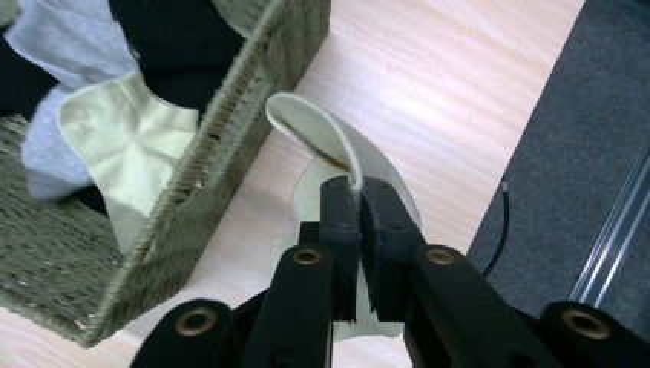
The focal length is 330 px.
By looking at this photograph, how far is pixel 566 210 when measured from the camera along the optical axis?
0.942 meters

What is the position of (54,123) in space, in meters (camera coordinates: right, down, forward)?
(-0.196, -0.044, 0.240)

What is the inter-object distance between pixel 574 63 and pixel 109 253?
120.2 cm

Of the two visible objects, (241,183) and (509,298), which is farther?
(509,298)

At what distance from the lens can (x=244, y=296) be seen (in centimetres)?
27.2

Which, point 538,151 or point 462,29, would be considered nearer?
point 462,29

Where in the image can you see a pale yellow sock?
(322, 131)

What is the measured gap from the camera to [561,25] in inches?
11.46

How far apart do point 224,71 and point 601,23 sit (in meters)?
1.188

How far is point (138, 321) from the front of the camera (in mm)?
273

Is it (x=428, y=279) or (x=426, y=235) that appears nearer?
(x=428, y=279)

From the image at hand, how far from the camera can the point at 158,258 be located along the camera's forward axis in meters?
0.185

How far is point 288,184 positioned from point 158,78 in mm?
135

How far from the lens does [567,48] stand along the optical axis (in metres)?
0.959

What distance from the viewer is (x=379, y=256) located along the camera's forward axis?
0.259 feet

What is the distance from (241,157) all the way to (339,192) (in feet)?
0.471

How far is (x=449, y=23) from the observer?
289 millimetres

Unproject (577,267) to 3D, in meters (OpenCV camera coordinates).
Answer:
(0.717, 0.238, 0.937)
